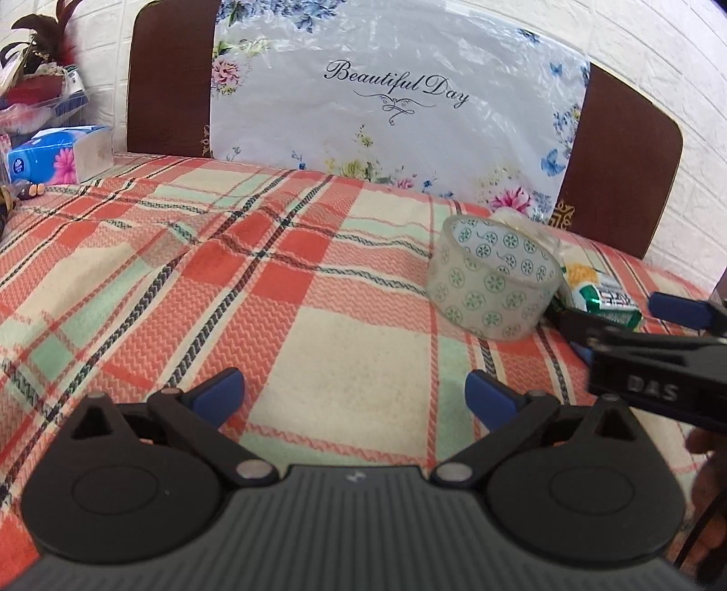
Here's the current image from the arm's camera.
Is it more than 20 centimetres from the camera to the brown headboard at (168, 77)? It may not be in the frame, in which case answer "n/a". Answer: Yes.
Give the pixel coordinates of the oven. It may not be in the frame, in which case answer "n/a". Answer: n/a
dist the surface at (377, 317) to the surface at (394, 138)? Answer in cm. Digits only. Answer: 27.4
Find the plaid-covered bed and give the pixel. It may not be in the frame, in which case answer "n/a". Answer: (273, 282)
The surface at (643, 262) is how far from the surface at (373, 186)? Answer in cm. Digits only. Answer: 41.4
